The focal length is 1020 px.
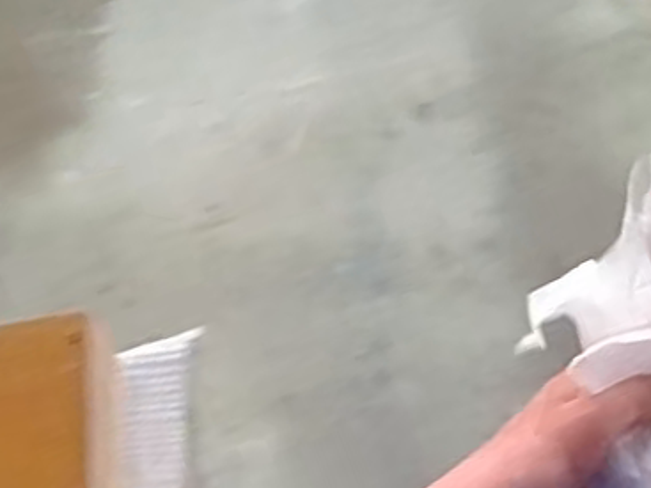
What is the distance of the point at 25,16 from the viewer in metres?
1.777

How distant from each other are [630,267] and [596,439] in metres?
0.075

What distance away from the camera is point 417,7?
1.685 meters

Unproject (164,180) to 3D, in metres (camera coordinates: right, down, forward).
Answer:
(-0.250, -0.106, 1.680)

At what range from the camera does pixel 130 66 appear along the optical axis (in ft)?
5.592

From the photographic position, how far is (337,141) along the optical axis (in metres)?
1.624

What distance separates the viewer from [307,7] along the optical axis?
5.665 ft

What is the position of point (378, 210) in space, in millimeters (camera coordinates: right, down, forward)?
(81, -50, 1471)

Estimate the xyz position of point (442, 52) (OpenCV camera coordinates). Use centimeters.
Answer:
(19.5, -31.5, 163.6)

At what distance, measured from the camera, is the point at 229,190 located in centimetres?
169.0

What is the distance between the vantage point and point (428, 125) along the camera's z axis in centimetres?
157.6

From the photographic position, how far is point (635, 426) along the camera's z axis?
437 millimetres

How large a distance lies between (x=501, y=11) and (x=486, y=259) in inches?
17.33

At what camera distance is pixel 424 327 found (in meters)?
1.455
